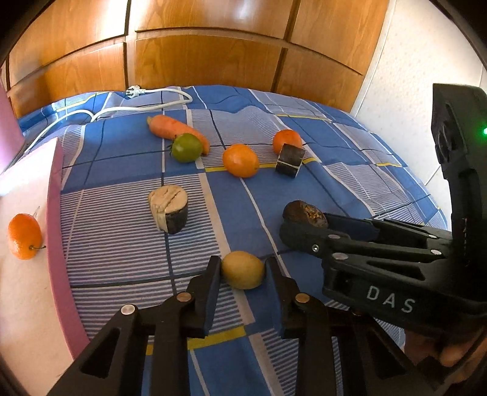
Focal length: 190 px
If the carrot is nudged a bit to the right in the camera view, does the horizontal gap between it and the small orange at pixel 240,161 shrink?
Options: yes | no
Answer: yes
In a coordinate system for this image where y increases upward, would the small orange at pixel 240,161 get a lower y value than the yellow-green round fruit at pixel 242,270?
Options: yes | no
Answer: no
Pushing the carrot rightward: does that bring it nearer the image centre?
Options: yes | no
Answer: yes
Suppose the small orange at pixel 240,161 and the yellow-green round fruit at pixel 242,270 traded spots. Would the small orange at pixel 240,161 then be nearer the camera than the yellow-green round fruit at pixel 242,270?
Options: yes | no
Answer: yes
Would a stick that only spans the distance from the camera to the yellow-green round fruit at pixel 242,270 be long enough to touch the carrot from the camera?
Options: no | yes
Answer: no
